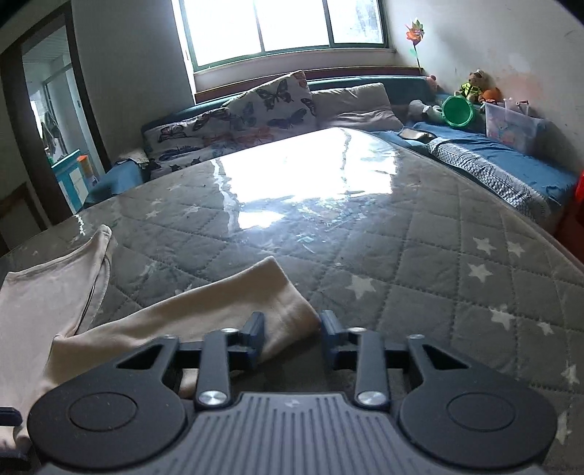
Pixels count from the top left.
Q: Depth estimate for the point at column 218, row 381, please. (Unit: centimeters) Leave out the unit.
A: 6.5
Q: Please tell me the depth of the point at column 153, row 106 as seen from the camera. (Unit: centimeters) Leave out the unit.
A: 160.0
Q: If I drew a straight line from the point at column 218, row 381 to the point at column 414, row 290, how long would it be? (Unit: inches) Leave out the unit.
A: 6.2
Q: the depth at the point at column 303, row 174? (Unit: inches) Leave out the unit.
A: 14.4
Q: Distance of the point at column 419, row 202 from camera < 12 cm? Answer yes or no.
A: no
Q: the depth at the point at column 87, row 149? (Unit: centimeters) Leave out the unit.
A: 316.2
